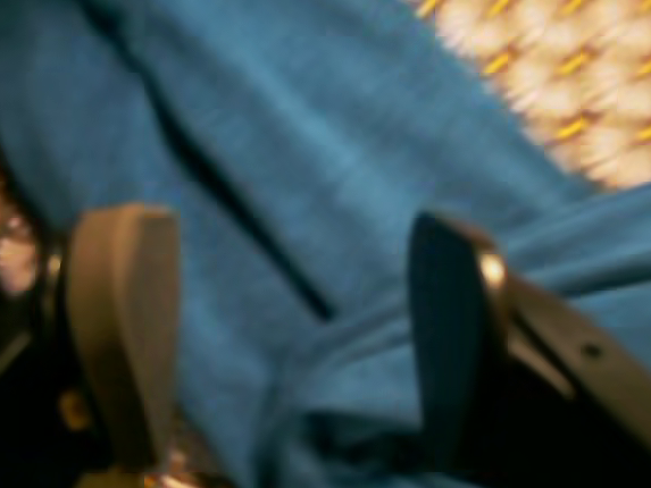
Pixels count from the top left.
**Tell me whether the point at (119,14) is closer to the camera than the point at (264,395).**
nope

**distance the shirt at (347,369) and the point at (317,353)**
11 mm

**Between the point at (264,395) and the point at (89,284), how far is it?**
128 mm

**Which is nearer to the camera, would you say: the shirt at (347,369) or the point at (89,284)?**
the point at (89,284)

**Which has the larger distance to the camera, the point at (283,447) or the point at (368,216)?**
the point at (368,216)

